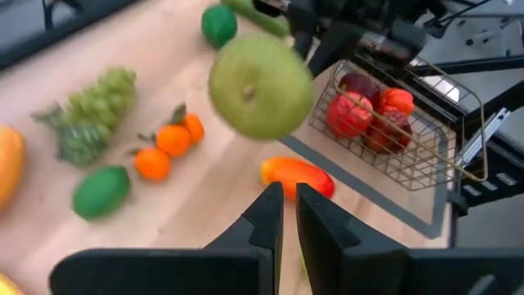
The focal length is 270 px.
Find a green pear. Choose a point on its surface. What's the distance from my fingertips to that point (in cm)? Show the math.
Where the fingertips would meet: pixel (288, 196), depth: about 11.0 cm
Green pear: pixel (260, 78), depth: about 17.7 cm
Ahead = object depth - fingertip depth = 17.7 - 11.0 = 6.7 cm
Right of the fingertips: about -1.2 cm
Down from the fingertips: about -6.7 cm
Total distance = sqrt(ahead^2 + right^2 + down^2) = sqrt(6.7^2 + (-1.2)^2 + (-6.7)^2) = 9.6 cm
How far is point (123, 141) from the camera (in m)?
0.368
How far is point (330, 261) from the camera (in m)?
0.066
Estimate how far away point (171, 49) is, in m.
0.470
